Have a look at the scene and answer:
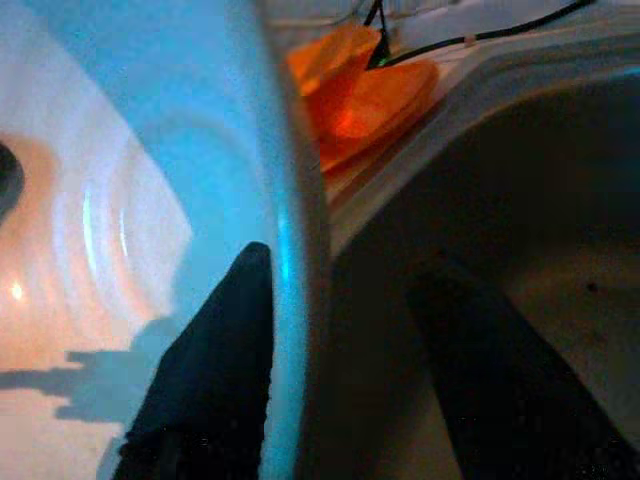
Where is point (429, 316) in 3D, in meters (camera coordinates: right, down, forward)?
(0.024, 0.018, 0.087)

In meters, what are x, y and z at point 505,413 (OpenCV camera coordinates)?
(0.030, 0.029, 0.065)

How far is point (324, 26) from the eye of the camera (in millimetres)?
507

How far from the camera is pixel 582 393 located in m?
0.061

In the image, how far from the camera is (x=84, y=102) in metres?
0.142

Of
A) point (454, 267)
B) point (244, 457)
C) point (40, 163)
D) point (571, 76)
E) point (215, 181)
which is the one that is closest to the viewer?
point (244, 457)

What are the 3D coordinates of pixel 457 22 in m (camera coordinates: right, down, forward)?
(0.138, -0.211, 0.396)

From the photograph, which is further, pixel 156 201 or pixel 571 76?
pixel 571 76

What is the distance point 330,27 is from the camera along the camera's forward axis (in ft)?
1.644

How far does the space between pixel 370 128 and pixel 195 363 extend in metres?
0.283

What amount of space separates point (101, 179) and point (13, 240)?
0.147 ft

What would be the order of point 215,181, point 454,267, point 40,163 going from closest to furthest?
point 454,267 < point 215,181 < point 40,163

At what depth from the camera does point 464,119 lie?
0.288 m

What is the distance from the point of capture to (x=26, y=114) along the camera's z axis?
0.482 ft

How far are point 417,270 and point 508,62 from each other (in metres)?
0.299

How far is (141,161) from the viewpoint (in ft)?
0.467

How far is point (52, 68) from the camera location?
0.141 metres

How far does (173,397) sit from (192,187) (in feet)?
0.281

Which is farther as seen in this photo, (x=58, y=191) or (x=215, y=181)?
(x=58, y=191)

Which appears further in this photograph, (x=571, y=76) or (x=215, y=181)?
(x=571, y=76)

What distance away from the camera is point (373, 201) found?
0.835 feet

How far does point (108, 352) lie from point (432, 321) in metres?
0.121

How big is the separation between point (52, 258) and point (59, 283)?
0.010m
